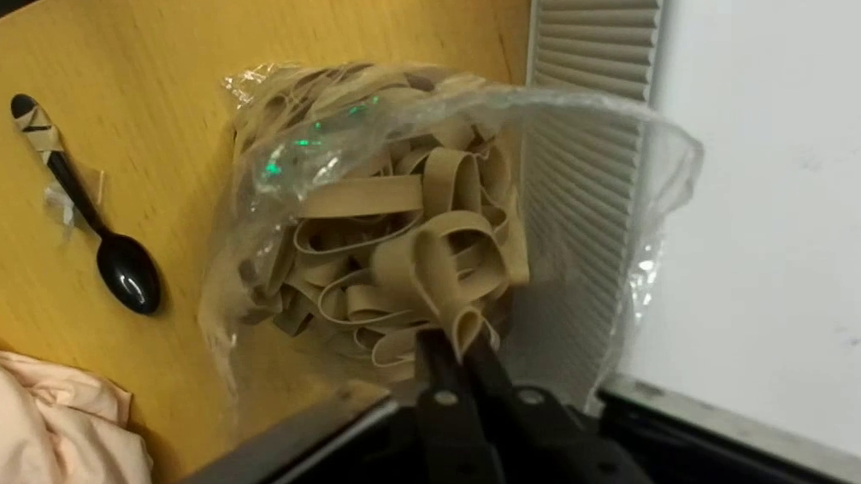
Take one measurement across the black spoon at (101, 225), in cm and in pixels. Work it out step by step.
Physical size ~ 15.5 cm
Opposite edges: (22, 94), (153, 311)
Apparent size = sqrt((153 - 22)**2 + (311 - 94)**2) = 253 px
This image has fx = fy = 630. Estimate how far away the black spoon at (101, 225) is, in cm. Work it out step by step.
Depth = focal length * physical size / apparent size = 630 * 15.5 / 253 = 38.6 cm
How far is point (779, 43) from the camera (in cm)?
21.8
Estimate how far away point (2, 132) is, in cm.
39.8
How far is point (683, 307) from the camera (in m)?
0.26
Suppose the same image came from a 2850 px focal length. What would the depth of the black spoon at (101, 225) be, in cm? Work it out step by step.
Depth = focal length * physical size / apparent size = 2850 * 15.5 / 253 = 174.6 cm
